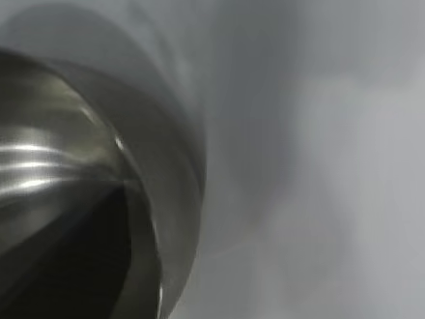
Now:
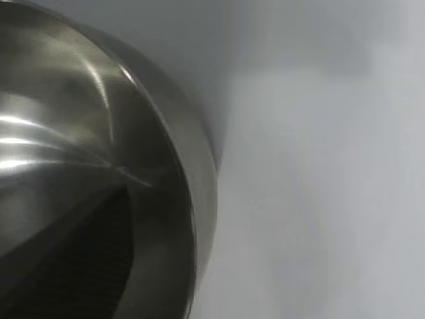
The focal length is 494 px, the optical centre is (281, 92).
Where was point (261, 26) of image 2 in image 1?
[228, 42]
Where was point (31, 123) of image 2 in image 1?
[49, 149]
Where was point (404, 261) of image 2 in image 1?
[374, 245]
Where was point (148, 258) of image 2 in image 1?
[151, 258]
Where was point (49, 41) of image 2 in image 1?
[51, 76]
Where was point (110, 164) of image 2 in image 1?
[116, 178]
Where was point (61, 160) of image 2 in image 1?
[76, 178]
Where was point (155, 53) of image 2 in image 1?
[144, 77]
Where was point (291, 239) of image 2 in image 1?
[273, 232]
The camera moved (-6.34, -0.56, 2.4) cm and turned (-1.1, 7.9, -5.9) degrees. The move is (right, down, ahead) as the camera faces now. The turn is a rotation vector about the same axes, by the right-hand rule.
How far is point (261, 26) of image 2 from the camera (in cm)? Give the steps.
Match in image 1: (228, 42)
Lens distortion: small
With the camera's turn undone = (228, 42) rotated by (1.1, -7.9, 5.9) degrees = (164, 22)
Disparity in x = 164 - 261 = -97 px
Pixels from centre = 164 - 281 = -117 px
Depth = (focal length × move right - pixels from centre × move ahead) / disparity = (494 × (-6.34) - (-117) × 2.4) / (-97) = (-3131.96 - (-280.8)) / (-97) = -2851.16 / (-97) = 29.4 cm
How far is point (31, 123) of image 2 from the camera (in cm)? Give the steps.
Match in image 1: (49, 149)
Lens distortion: small
With the camera's turn undone = (49, 149) rotated by (1.1, -7.9, 5.9) degrees = (-45, 114)
Disparity in x = -45 - 31 = -76 px
Pixels from centre = -45 - 281 = -326 px
Depth = (focal length × move right - pixels from centre × move ahead) / disparity = (494 × (-6.34) - (-326) × 2.4) / (-76) = (-3131.96 - (-782.4)) / (-76) = -2349.56 / (-76) = 30.9 cm
